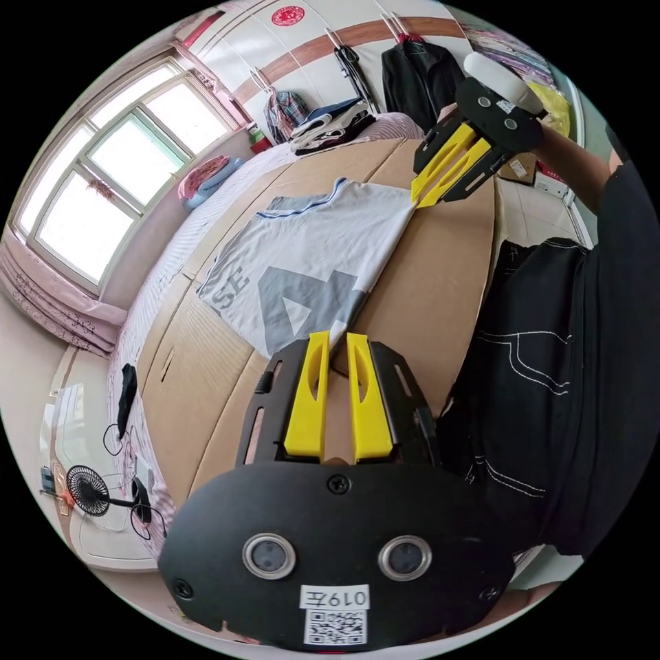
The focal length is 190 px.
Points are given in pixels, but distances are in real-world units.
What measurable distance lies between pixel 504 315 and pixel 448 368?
0.467 ft

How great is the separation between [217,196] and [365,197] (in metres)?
2.27

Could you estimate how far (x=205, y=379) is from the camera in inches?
18.20

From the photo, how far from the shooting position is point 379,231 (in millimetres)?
381

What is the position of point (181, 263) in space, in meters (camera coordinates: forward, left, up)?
(1.178, 1.187, 0.555)

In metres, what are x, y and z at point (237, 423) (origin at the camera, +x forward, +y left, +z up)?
(0.359, 0.206, -0.189)

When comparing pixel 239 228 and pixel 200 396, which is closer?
pixel 200 396

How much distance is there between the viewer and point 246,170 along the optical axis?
1.65m

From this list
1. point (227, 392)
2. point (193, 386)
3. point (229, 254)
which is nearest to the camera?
point (227, 392)

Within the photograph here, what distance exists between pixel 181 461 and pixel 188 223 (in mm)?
2753

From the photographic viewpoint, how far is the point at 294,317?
1.273ft

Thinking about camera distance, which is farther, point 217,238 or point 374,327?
point 217,238

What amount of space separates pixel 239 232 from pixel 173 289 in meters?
0.69

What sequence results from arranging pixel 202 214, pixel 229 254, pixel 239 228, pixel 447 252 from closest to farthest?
pixel 447 252, pixel 229 254, pixel 239 228, pixel 202 214

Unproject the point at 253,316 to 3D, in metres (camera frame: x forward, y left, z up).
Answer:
(0.438, 0.192, 0.044)

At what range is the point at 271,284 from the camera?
17.89 inches

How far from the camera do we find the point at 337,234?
1.401ft

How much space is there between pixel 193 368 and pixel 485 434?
728 millimetres

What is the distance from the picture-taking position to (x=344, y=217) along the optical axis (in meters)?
0.44

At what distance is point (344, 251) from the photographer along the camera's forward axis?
402 mm

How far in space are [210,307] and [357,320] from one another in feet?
1.76

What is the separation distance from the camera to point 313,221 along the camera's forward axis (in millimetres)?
475

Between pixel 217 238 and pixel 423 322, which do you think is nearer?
pixel 423 322
